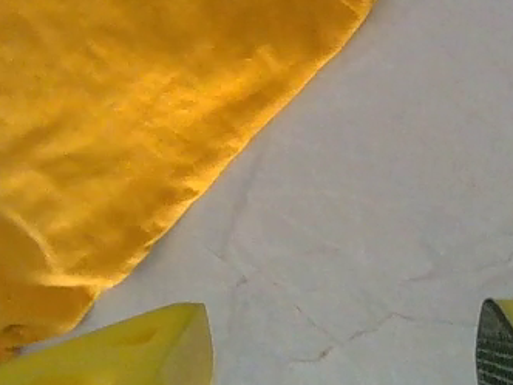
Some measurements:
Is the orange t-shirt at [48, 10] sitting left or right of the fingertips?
left
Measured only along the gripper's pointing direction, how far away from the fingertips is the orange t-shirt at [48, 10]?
22.4 cm
